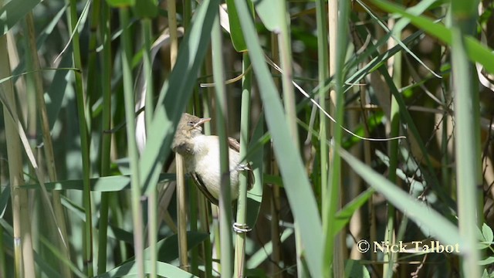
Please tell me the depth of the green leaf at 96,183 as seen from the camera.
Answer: Looks like 0.903 m.
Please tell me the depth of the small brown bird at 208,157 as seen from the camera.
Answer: Looks like 0.995 m.
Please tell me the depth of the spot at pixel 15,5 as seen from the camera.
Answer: Looks like 0.818 m.
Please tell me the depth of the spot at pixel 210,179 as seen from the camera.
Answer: Looks like 0.968 m.
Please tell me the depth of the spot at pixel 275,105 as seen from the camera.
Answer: Looks like 0.654 m.
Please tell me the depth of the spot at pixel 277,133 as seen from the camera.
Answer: Looks like 0.652 m.
